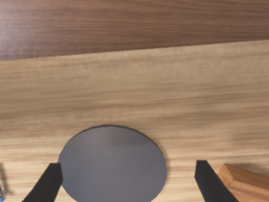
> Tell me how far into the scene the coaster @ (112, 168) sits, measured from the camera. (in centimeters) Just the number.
19.0
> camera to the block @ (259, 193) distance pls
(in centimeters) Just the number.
17.8
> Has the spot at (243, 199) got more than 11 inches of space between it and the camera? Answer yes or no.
No
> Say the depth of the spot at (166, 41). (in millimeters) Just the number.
154
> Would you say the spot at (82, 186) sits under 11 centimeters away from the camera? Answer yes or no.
No
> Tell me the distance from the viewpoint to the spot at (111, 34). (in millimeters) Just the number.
152
